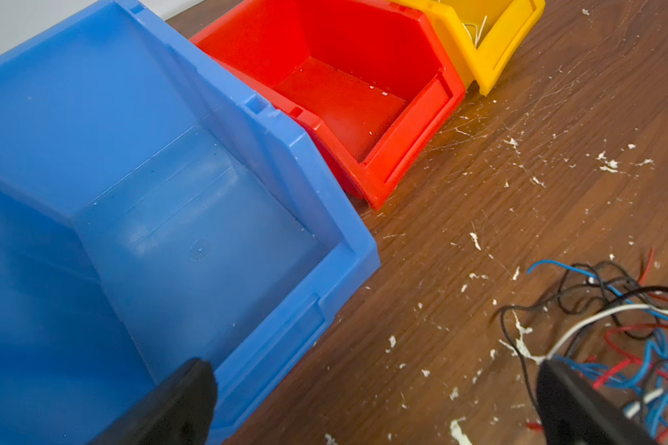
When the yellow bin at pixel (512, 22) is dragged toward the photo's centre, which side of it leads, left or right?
left

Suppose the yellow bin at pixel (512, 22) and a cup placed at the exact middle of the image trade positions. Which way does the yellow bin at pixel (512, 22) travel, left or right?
left

